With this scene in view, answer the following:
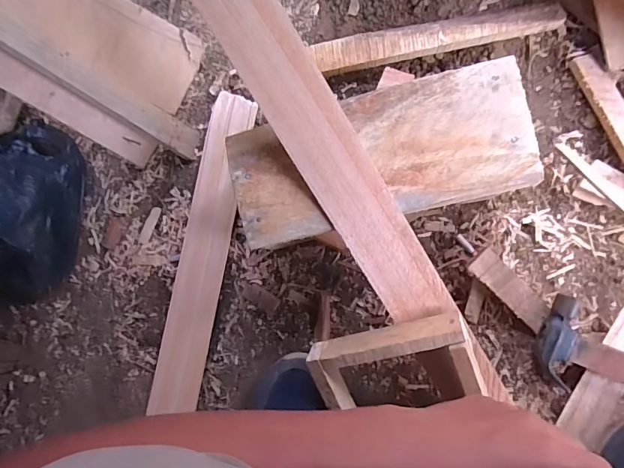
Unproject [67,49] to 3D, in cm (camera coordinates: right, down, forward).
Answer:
(-24.0, -18.1, 42.9)

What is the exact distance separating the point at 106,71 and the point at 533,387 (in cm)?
56.6

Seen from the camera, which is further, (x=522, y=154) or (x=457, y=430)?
(x=522, y=154)

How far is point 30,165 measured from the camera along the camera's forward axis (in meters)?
0.52

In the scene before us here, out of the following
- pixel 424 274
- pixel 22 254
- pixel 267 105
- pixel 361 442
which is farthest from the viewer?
pixel 22 254

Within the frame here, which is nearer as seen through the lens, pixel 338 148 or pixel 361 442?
pixel 361 442

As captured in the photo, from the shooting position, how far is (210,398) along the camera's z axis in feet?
1.70

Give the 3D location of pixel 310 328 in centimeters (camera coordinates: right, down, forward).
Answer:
(-0.1, 10.9, 50.3)

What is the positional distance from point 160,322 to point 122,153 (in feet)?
0.69

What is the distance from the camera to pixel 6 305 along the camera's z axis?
56.5cm

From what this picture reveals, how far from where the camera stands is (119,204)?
548mm

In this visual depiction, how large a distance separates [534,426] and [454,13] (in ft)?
1.49

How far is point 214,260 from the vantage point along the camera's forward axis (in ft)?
1.70

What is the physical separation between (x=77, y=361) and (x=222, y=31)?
0.43 m

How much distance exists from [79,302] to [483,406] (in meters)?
0.48

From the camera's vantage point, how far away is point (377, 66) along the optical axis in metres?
0.52

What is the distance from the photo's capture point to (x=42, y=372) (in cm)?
54.6

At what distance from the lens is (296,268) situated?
1.690ft

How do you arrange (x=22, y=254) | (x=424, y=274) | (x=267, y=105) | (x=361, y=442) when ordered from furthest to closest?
(x=22, y=254), (x=424, y=274), (x=267, y=105), (x=361, y=442)

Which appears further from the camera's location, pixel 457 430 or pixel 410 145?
pixel 410 145

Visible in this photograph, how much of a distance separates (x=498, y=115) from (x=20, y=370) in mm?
622

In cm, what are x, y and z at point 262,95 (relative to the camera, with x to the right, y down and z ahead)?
(-4.1, -11.6, 36.6)

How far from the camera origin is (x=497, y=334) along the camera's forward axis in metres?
0.47
